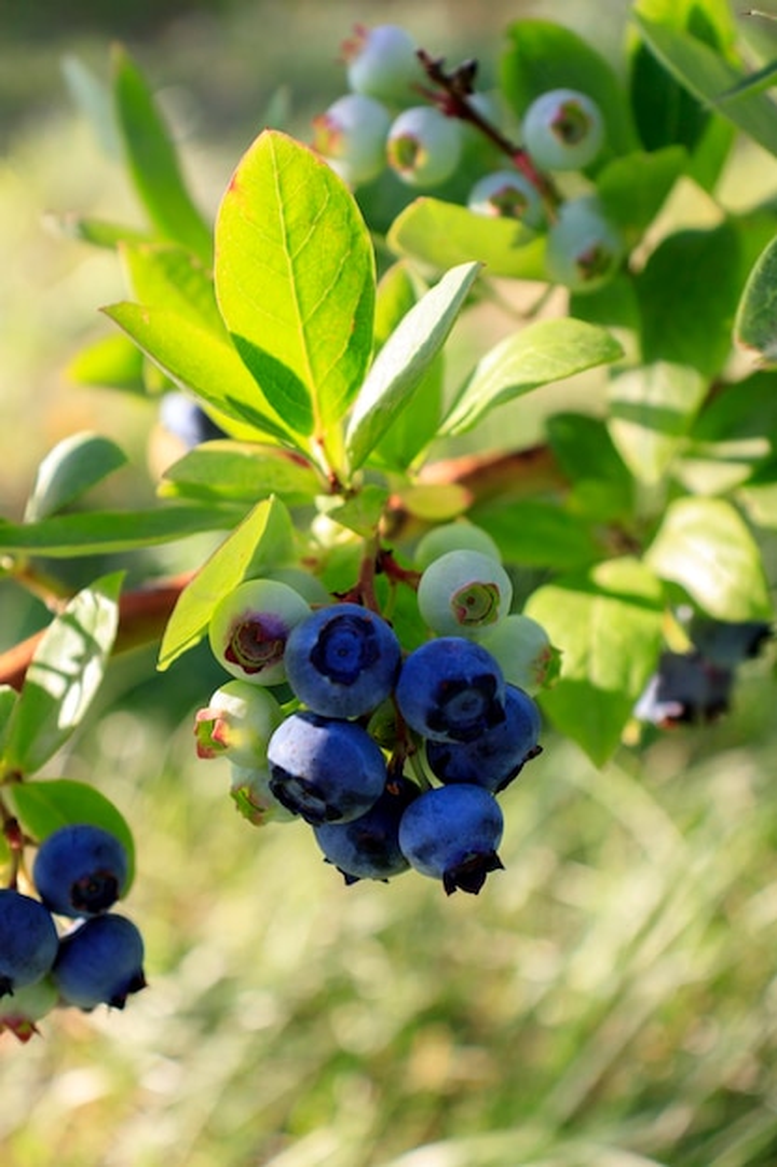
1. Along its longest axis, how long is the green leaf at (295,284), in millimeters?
43 millimeters
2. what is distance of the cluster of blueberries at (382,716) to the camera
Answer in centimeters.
25.8 centimeters
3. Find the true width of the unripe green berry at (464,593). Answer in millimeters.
12 millimeters
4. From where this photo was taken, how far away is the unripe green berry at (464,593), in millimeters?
246 millimeters
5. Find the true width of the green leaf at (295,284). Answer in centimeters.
2.0 centimeters
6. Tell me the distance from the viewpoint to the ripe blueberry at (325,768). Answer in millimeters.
236 millimeters
